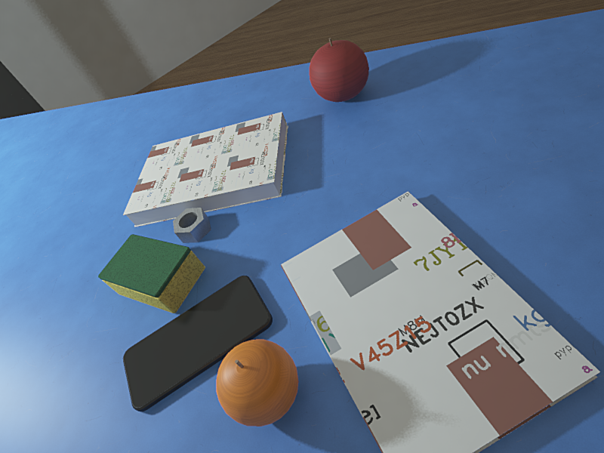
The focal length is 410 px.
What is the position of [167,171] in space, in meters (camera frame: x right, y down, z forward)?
(-0.185, -0.076, 0.574)

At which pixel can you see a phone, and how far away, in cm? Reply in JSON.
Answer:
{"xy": [194, 342], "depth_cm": 39.7}

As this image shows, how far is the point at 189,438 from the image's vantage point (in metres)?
0.35

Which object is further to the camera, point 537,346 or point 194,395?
point 194,395

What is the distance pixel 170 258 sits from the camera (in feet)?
1.43

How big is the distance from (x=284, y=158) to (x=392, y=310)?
27.5cm

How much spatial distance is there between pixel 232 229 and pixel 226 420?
0.22 m

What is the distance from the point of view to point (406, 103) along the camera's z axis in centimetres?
54.7

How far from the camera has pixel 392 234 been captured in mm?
403

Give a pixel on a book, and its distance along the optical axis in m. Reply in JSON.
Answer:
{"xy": [430, 334], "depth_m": 0.328}

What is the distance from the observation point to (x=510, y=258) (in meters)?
0.36

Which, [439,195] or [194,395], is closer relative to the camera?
[194,395]

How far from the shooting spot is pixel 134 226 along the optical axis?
0.56 metres

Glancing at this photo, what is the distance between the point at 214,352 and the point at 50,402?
0.18m

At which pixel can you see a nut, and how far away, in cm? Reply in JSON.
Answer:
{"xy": [195, 229], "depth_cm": 48.9}

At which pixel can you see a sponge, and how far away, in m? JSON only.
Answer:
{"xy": [153, 272], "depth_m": 0.432}

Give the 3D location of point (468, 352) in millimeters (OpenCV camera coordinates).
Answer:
(125, 94, 310)

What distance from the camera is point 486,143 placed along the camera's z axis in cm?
45.6

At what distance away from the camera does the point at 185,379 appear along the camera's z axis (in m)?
0.38

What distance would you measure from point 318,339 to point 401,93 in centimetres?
36.3
